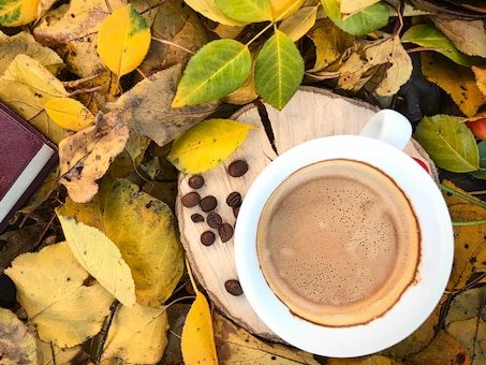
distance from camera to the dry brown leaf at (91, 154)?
48.2 cm

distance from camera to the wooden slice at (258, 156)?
50.2 cm

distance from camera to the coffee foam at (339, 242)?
49.6 cm

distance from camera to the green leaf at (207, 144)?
49.3 cm

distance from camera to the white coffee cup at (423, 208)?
47.4 cm

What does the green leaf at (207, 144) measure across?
2.3 cm

